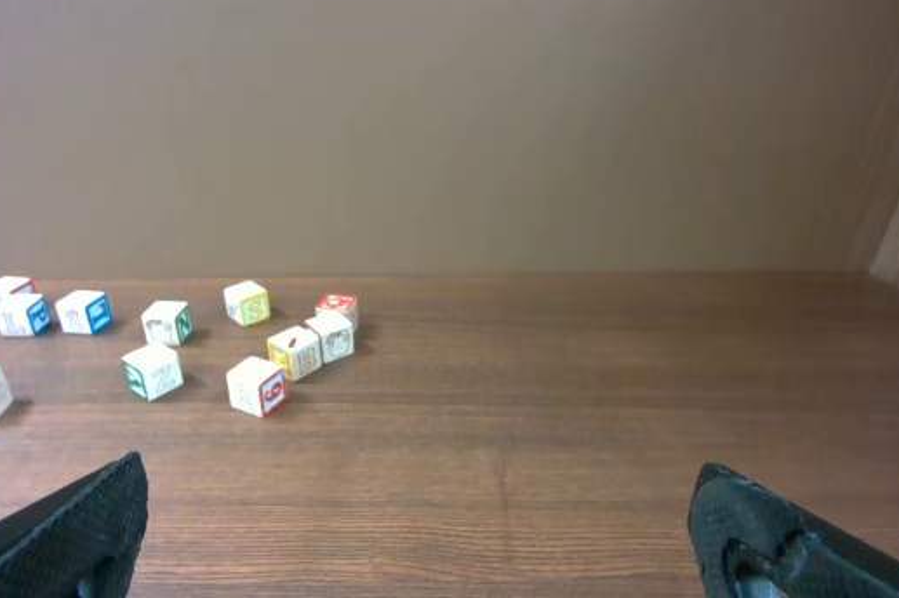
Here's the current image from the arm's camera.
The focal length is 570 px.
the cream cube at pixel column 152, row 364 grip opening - 41 mm
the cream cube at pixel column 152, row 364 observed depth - 425 mm
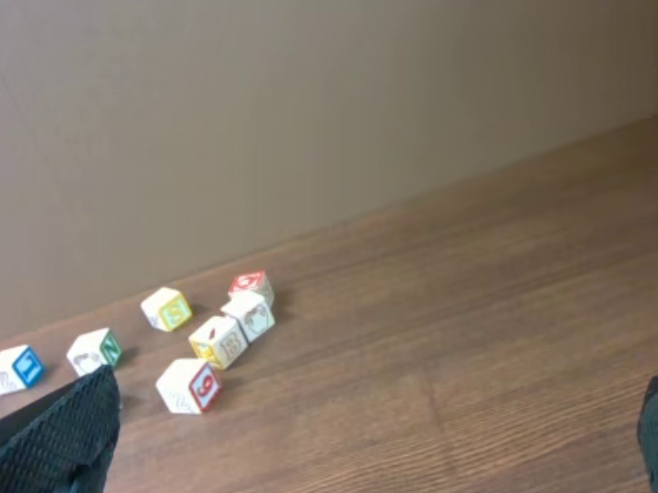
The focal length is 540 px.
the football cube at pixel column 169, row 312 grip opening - 39 mm
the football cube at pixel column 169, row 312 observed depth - 524 mm
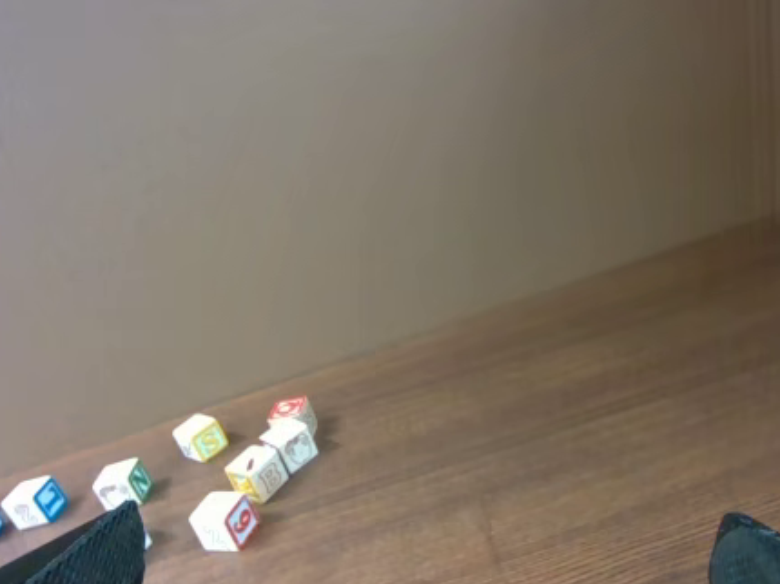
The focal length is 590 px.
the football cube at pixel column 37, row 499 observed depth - 500 mm
